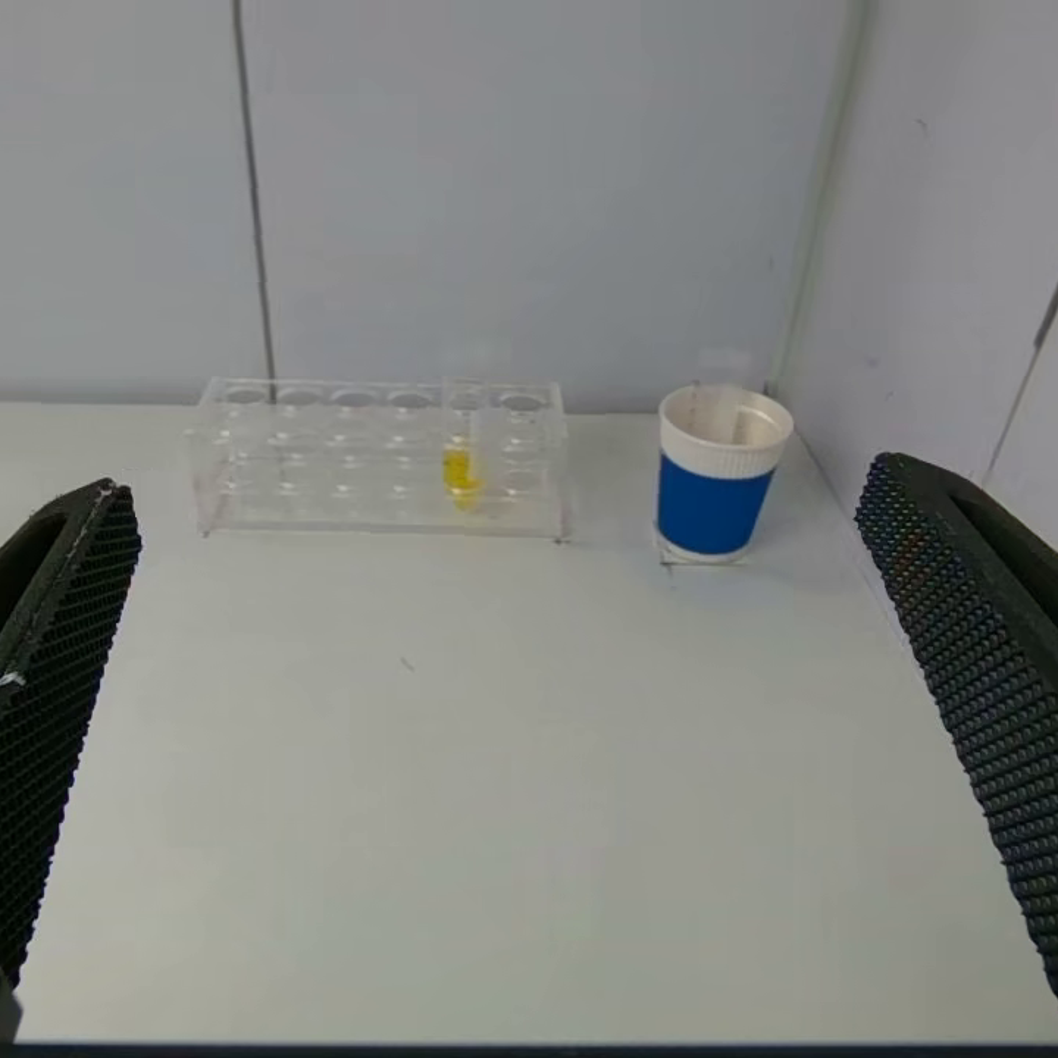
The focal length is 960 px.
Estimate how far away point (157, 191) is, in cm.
68.5
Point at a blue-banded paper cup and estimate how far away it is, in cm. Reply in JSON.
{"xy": [728, 428], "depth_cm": 58.5}
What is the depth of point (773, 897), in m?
0.411
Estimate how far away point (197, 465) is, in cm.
61.7
